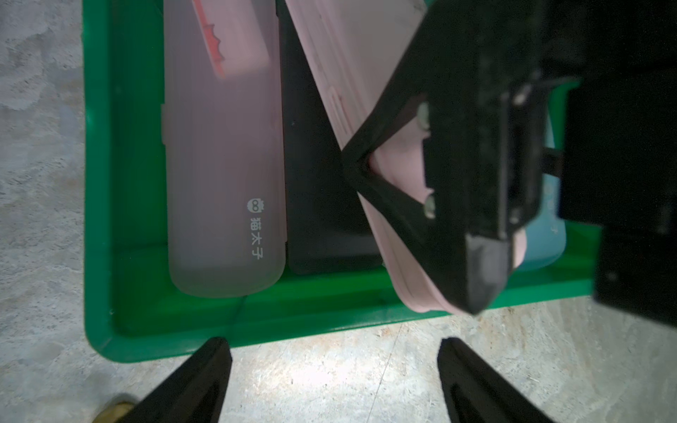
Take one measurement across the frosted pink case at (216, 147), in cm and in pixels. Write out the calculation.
Physical size ≈ 7.5 cm
Opposite edges: (165, 150), (282, 145)
Size in the image = sqrt((282 - 165)^2 + (150 - 145)^2) = 117 px
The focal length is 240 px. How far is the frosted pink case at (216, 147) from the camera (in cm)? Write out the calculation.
Depth = focal length * physical size / size in the image = 240 * 7.5 / 117 = 15.4 cm
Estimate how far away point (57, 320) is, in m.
0.156
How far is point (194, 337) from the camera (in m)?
0.116
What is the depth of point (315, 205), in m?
0.164
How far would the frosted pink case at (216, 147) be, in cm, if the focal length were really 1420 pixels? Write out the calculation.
Depth = focal length * physical size / size in the image = 1420 * 7.5 / 117 = 91.0 cm
